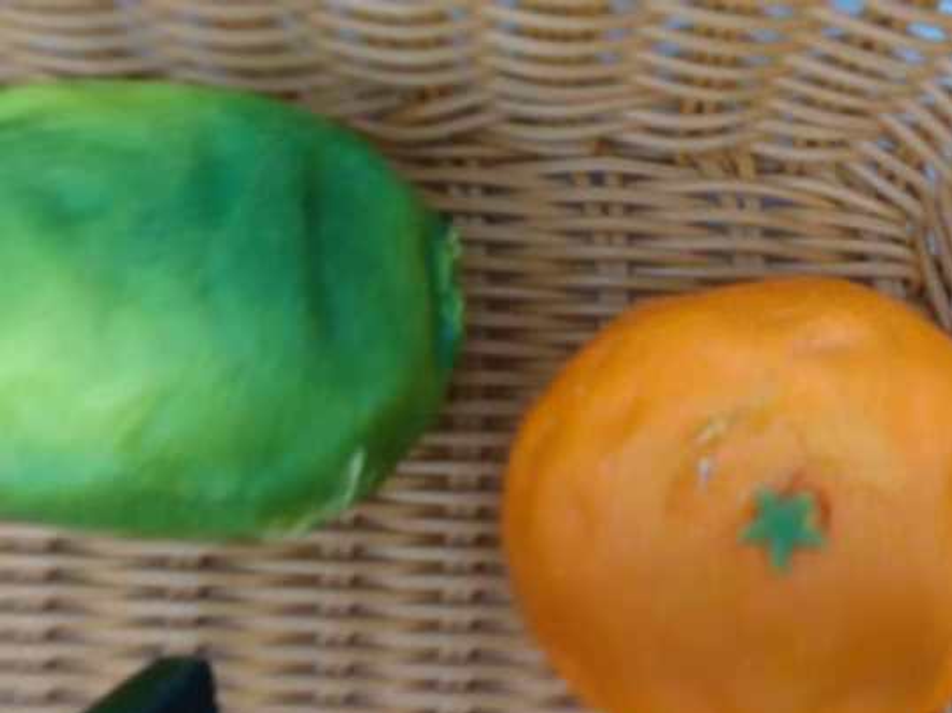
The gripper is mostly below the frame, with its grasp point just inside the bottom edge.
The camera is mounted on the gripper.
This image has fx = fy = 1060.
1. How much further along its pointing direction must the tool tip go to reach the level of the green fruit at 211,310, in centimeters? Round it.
3
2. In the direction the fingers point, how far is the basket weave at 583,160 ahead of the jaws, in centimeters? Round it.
10
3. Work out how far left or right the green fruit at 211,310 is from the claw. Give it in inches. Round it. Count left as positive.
2
